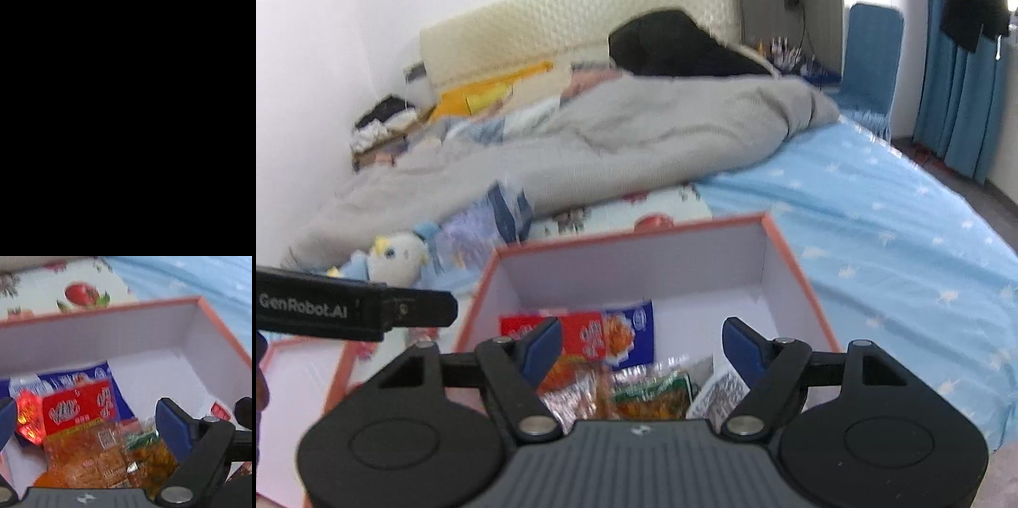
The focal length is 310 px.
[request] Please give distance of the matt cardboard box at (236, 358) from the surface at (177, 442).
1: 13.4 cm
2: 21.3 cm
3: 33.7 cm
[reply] 3: 33.7 cm
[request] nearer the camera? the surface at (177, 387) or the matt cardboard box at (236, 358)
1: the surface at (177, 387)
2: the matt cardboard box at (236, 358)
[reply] 2: the matt cardboard box at (236, 358)
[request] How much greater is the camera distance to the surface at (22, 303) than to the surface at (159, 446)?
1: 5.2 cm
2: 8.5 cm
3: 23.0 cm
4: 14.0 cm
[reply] 4: 14.0 cm
